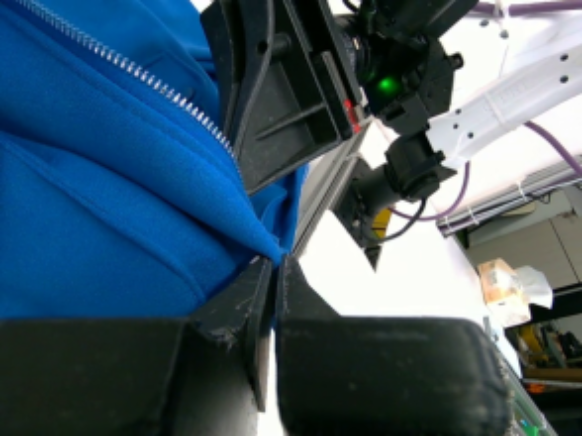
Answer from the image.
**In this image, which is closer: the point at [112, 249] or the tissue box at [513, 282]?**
The point at [112, 249]

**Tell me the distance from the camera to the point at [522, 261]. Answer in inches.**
150.1 inches

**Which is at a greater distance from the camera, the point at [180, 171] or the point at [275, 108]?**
The point at [275, 108]

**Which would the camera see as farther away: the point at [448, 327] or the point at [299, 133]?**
The point at [299, 133]

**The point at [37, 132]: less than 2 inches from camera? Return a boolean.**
False

